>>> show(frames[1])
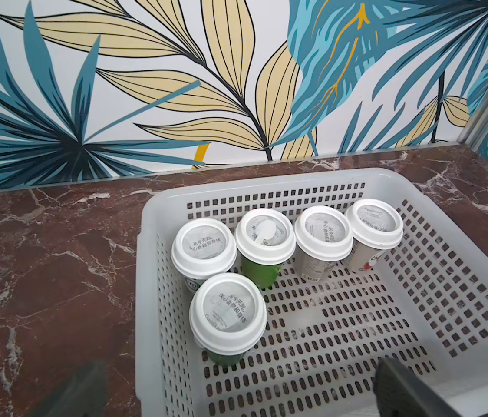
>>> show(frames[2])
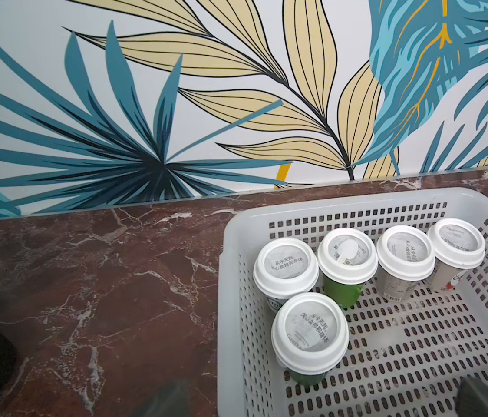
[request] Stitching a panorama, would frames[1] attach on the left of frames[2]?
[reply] no
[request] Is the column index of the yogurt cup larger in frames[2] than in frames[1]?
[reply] yes
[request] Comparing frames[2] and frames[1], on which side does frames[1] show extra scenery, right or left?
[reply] right
